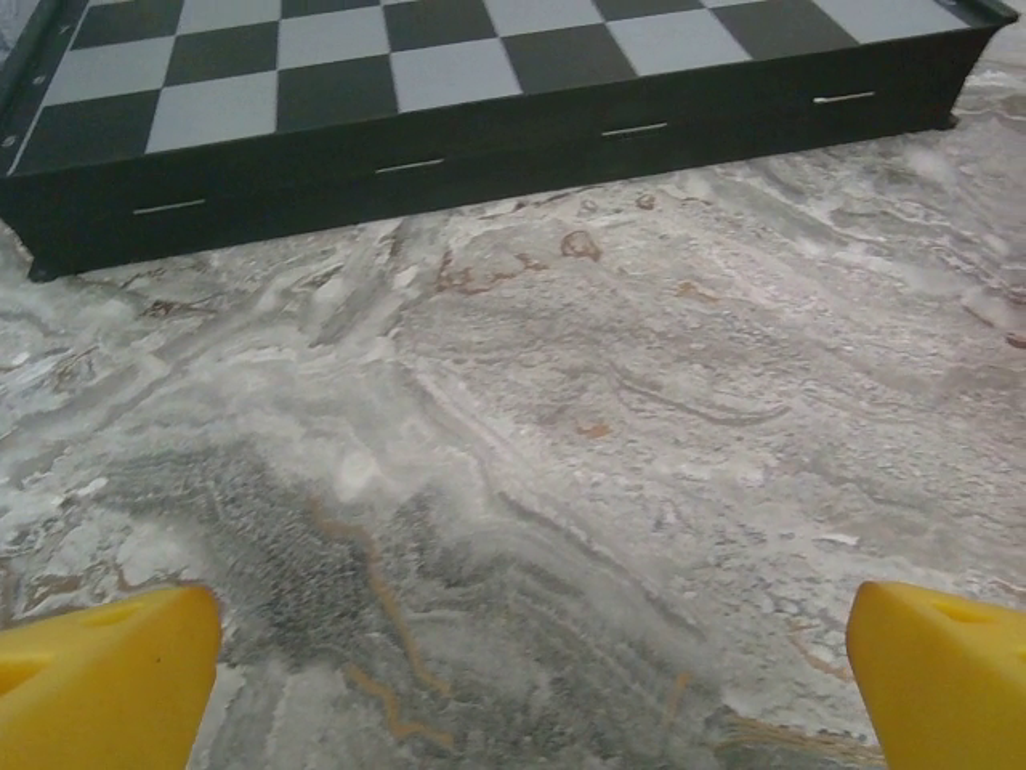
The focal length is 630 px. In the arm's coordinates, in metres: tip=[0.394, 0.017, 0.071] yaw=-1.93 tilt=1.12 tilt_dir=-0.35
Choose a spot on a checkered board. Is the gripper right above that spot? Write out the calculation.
Checkered board: at (483, 64)
Going straight down, the gripper lands at: (536, 704)
Gap right in the image ≈ -0.015 m
Gap up in the image ≈ 0.190 m
Image right, in the arm's axes = (cos(yaw), sin(yaw)) = (cos(-1.93), sin(-1.93)) = (-0.352, -0.936)
Image up, in the arm's axes = (-sin(yaw), cos(yaw)) = (0.936, -0.352)
Move = gap right · image right + gap up · image up = -0.015 · (-0.352, -0.936) + 0.190 · (0.936, -0.352) = (0.183, -0.053) m
Goal = tip + move = (0.394, 0.017) + (0.183, -0.053) = (0.577, -0.036) m
Length of the move = √(0.183² + (-0.053)²) = 0.191 m
Lined up (within 0.02 m)? 0.191 ≥ 0.02, so no
